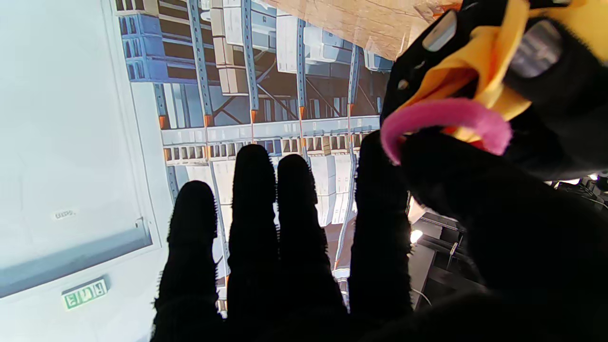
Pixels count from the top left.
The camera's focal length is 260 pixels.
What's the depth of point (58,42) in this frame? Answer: Close to 28.9 centimeters.
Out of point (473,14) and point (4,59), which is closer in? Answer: Looks like point (473,14).
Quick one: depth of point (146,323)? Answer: About 40.1 centimeters from the camera.
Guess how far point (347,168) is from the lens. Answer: It's 80.0 centimeters away.
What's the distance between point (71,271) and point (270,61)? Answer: Around 45.9 centimeters, point to point.
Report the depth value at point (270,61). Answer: Point (270,61) sits about 52.1 centimeters away.
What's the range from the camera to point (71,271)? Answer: 32.5 centimeters or so.
